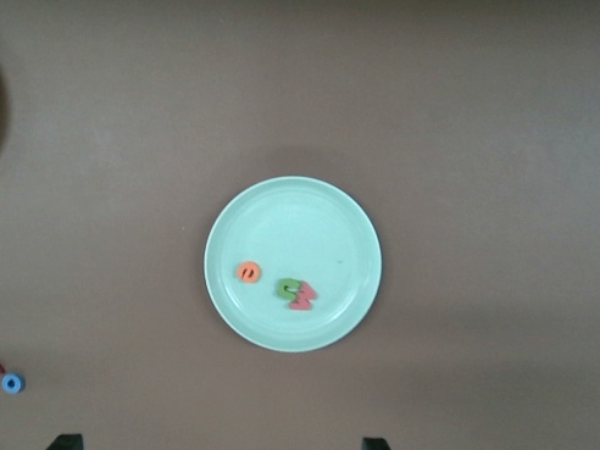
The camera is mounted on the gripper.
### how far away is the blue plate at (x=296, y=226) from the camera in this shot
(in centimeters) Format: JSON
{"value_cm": 54}

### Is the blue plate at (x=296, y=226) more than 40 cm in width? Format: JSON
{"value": false}

